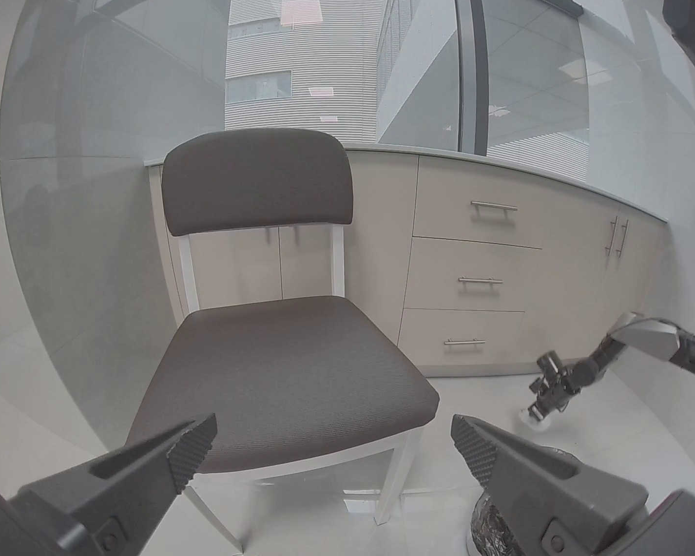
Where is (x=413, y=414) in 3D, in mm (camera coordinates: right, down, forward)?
(77, 153, 257)

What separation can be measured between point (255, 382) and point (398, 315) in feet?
1.890

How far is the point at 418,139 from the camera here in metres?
1.179

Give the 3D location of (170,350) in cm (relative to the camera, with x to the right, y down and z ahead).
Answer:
(-27.7, 11.2, 33.1)

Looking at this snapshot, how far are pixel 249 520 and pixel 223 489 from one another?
0.371 feet

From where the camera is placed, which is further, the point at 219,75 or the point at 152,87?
the point at 219,75

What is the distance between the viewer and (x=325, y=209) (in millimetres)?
515

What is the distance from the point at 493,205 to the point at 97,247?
1039mm

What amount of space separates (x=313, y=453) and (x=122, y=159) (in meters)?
0.807

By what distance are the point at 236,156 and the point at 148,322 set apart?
587 millimetres

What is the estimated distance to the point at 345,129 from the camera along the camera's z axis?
1.213 m

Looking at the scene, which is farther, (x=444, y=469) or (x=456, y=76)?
(x=456, y=76)

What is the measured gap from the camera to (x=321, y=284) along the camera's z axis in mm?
752

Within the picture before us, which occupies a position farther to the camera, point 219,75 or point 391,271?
point 219,75

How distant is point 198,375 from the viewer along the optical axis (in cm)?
28.2

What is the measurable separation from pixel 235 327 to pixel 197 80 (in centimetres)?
103.8

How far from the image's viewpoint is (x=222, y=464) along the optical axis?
7.31 inches

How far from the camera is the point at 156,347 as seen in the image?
0.668 metres

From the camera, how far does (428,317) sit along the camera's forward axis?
790 mm

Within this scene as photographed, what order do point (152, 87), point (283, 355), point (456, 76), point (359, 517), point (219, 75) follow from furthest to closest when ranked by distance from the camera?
1. point (456, 76)
2. point (219, 75)
3. point (152, 87)
4. point (359, 517)
5. point (283, 355)

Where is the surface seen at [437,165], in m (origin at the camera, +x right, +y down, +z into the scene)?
(0.245, -0.303, 0.635)

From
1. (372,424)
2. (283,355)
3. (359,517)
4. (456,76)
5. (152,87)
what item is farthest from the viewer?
(456,76)

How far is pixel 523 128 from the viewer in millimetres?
1002
